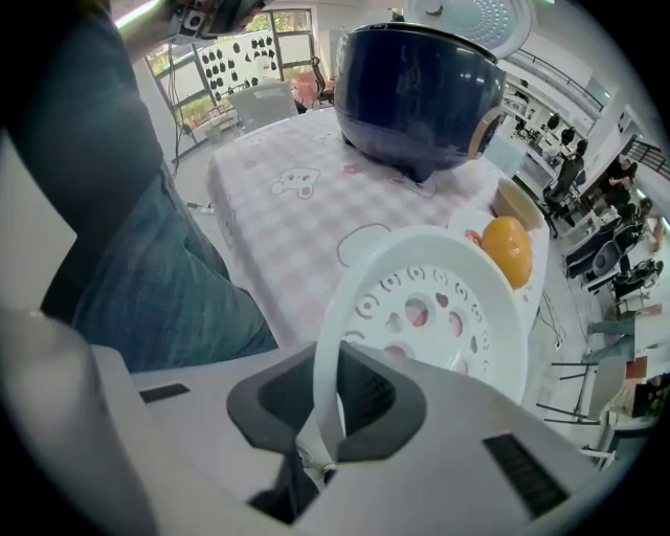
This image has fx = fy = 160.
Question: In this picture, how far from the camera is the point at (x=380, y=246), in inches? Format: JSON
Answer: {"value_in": 4.9}

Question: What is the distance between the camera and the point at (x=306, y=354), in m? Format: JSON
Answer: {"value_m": 0.087}

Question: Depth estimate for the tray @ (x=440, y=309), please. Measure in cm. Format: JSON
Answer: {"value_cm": 13.9}

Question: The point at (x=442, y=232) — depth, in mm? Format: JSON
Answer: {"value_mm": 137}

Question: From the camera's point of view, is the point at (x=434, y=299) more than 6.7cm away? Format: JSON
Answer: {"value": true}

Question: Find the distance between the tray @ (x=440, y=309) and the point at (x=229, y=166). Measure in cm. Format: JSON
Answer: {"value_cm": 48.7}

